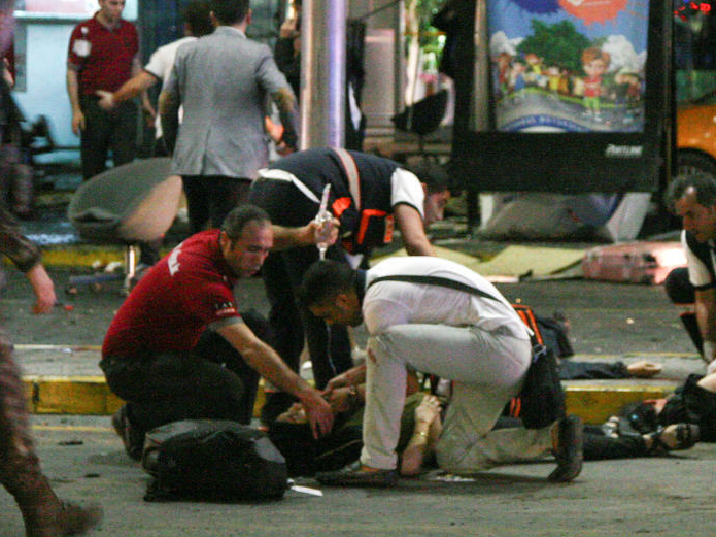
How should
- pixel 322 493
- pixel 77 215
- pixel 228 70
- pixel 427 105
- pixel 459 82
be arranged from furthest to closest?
pixel 427 105
pixel 459 82
pixel 77 215
pixel 228 70
pixel 322 493

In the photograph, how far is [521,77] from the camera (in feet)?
80.1

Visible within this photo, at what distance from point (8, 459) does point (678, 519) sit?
2633 millimetres

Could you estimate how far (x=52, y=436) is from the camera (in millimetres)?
14071

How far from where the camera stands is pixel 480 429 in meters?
12.6

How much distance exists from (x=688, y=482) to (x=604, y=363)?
12.2ft

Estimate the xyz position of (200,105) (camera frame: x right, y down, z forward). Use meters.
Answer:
(-0.85, -0.87, 16.56)

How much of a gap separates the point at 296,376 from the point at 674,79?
1378 centimetres

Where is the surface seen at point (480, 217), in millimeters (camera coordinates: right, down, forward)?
(1116, -460, 28079)

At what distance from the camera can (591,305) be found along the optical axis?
2062cm

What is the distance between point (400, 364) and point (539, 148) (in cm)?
1273

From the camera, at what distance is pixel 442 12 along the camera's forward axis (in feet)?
91.3

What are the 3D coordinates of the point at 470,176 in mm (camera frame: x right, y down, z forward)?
(900, -735, 24707)

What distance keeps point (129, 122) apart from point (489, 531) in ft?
48.3

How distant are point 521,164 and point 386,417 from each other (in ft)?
42.1

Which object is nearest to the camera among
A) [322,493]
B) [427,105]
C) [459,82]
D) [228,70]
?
[322,493]

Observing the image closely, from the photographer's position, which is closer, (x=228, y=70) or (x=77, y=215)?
(x=228, y=70)

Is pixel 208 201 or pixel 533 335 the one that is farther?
pixel 208 201

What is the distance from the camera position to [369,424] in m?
11.9

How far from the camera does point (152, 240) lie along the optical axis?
64.3ft

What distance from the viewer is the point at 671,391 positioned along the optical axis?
14581mm

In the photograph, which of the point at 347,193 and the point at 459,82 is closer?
the point at 347,193

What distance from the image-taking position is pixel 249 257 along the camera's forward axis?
12078 millimetres
